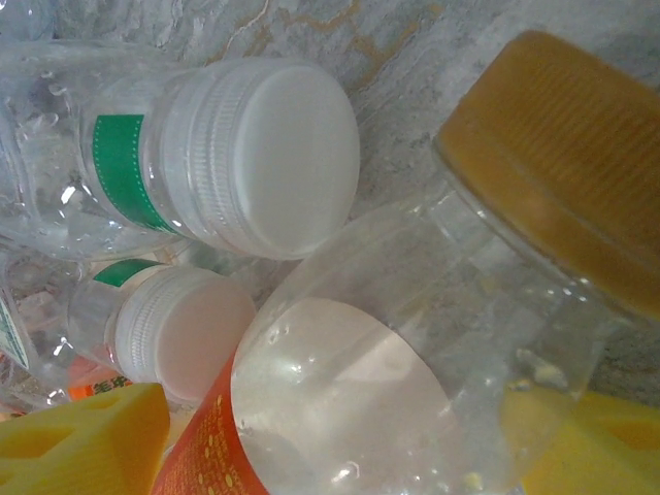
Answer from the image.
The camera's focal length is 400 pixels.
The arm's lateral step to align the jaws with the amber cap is forty-two millimetres to the right.
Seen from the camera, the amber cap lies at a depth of sixty-six millimetres.
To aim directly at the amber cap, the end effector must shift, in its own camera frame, up.
